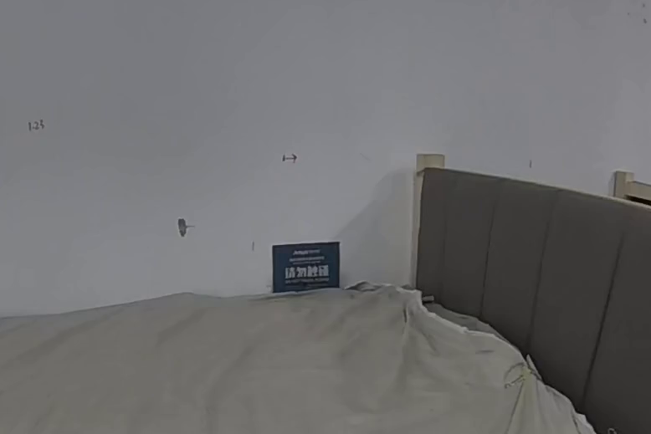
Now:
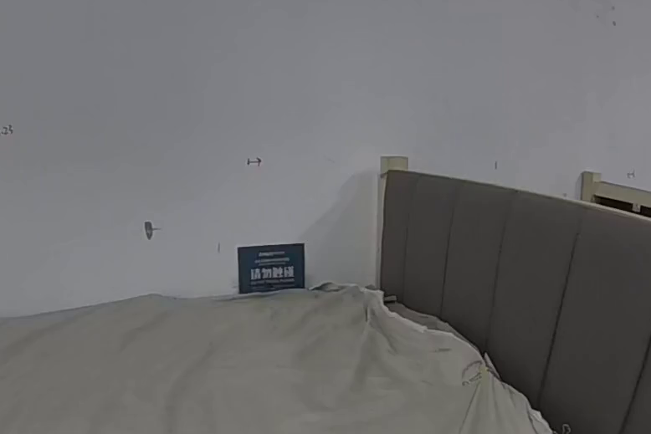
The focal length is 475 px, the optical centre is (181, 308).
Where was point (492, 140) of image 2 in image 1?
[526, 139]
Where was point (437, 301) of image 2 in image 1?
[476, 301]
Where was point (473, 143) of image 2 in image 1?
[507, 141]
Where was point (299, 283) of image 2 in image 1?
[335, 282]
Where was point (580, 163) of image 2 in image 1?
[612, 163]
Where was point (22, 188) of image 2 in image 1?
[53, 184]
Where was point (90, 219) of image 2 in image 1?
[123, 216]
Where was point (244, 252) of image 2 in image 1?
[279, 251]
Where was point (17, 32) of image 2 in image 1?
[48, 26]
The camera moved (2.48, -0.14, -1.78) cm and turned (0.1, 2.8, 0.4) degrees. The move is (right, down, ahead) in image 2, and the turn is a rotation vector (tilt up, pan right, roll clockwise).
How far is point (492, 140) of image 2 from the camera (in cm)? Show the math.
In image 1: (526, 139)
Lens distortion: too large to triangulate
Depth by eye: about 113.8 cm
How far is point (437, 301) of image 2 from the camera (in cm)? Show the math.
In image 1: (476, 301)
Lens distortion: too large to triangulate
Depth by eye: about 84.8 cm
